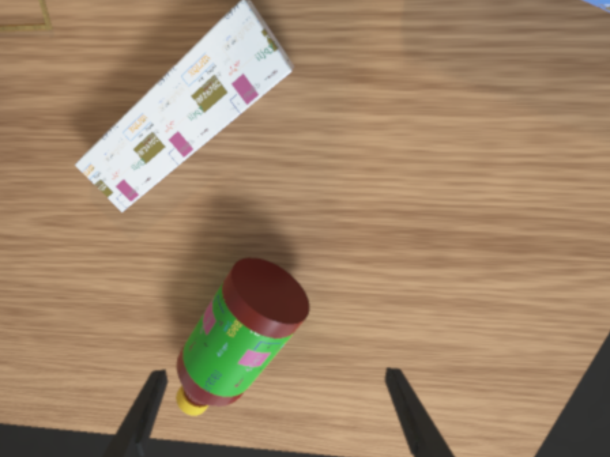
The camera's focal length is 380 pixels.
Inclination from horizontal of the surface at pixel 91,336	0 degrees
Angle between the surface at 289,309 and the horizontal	90 degrees
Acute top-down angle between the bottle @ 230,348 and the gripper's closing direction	60 degrees
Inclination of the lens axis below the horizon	63 degrees
